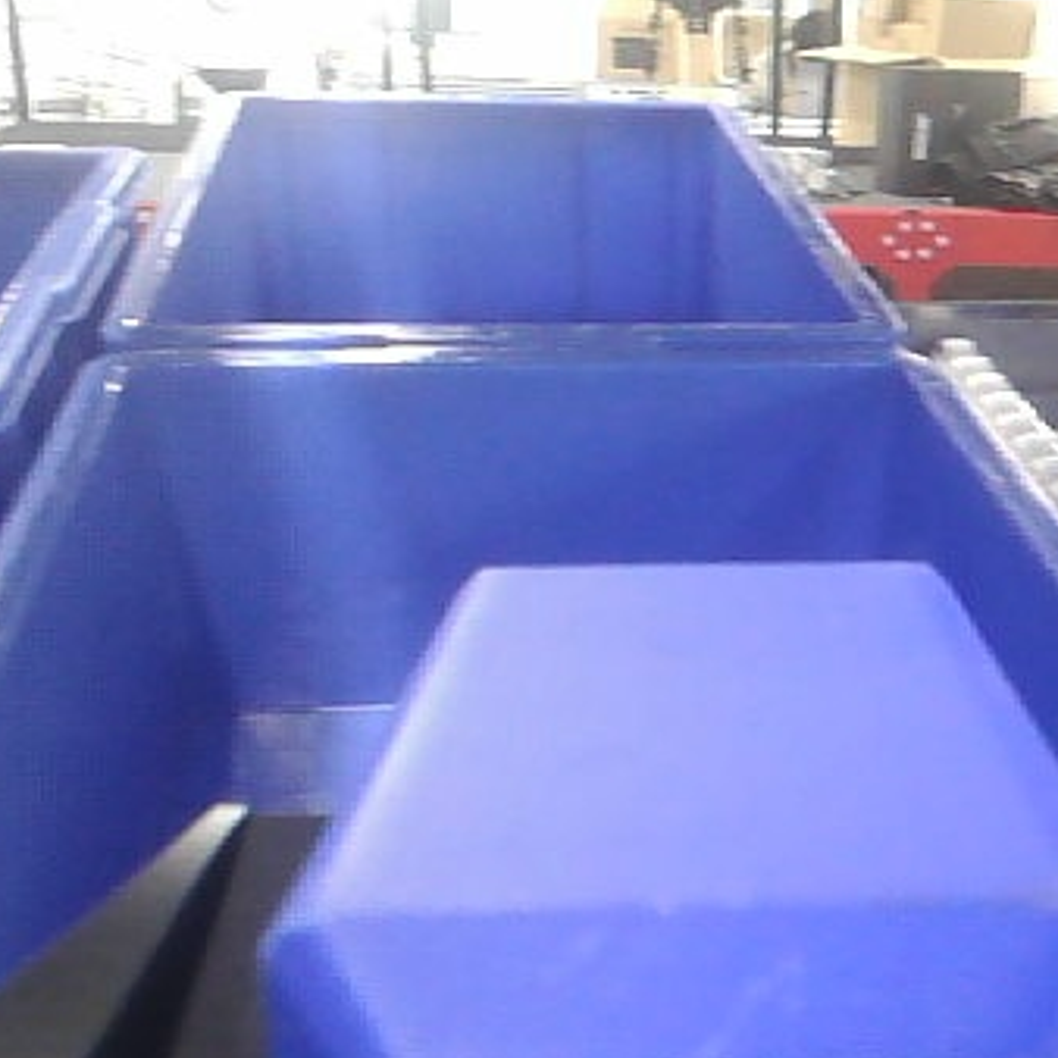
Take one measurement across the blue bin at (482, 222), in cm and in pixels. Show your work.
Real span ≈ 33.9 cm
Edge pixels: (158, 222), (818, 222)
Apparent span = 818 - 158 = 660 px
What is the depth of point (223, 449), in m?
0.63
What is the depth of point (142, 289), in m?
0.68
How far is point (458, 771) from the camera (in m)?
0.09
